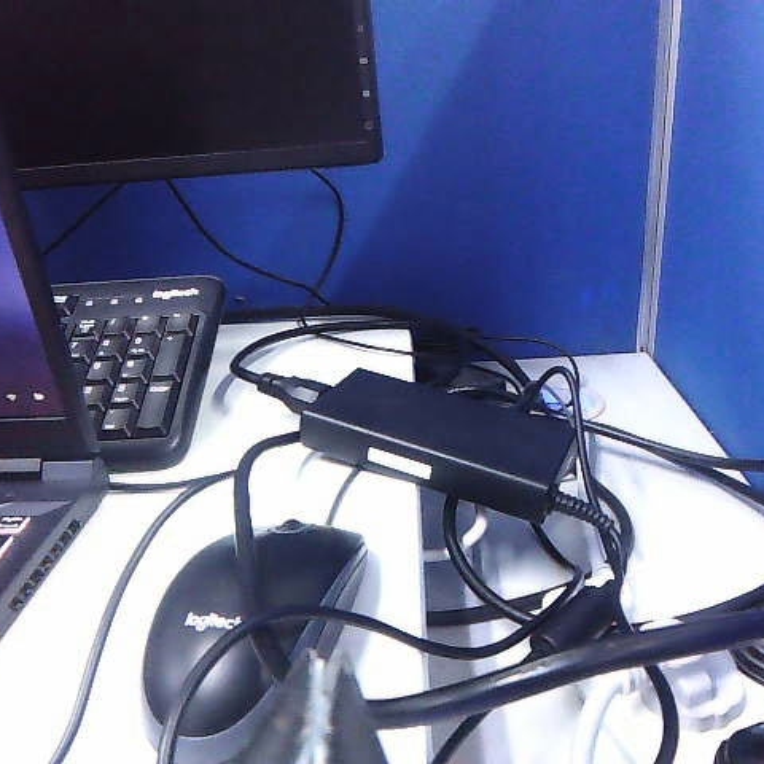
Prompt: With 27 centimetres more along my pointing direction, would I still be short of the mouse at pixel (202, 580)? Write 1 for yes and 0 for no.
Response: 0

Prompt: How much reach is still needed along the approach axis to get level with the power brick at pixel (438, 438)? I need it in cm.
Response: 22.3 centimetres

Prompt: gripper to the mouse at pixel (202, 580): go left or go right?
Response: Left

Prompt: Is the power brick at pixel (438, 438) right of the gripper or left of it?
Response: Right

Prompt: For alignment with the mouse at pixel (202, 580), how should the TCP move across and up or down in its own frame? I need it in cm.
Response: Left by 5.7 centimetres / down by 10.4 centimetres

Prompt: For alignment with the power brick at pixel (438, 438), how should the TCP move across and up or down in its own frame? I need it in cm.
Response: Right by 2.7 centimetres / down by 12.7 centimetres

